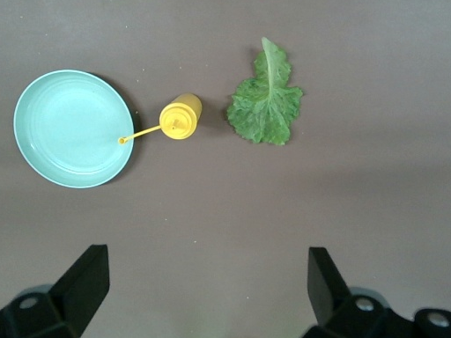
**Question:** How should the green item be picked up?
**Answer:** Gently, without crushing it.

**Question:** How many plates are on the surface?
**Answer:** There is one plate.

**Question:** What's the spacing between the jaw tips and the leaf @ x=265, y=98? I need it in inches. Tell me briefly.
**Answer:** 15.8 inches.

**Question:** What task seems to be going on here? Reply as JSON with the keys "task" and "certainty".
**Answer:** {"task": "possibly a tabletop pick-and-place, such as putting an item on the plate", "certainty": "low"}

